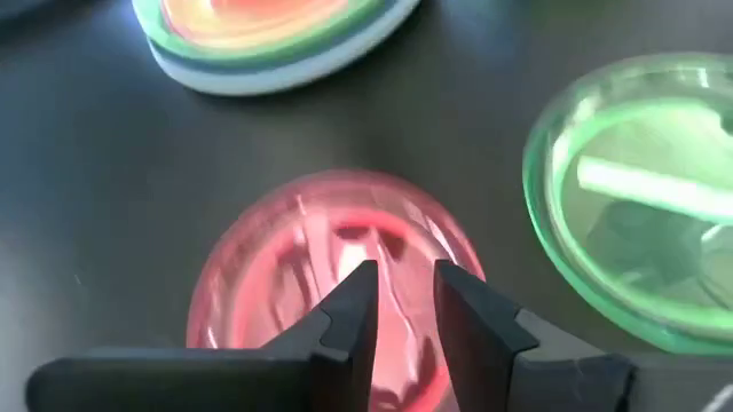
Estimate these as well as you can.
- How far to go forward till I'm level with the small translucent pink plate at x=263, y=263 (cm)? Answer in a sentence.
- Depth-wise, along the approach, the small translucent pink plate at x=263, y=263 lies in front of the fingers by 11.0 centimetres.
- Verify: TCP axis passes within 4 centimetres of the small translucent pink plate at x=263, y=263. Write 1 for yes and 0 for no.
- 0
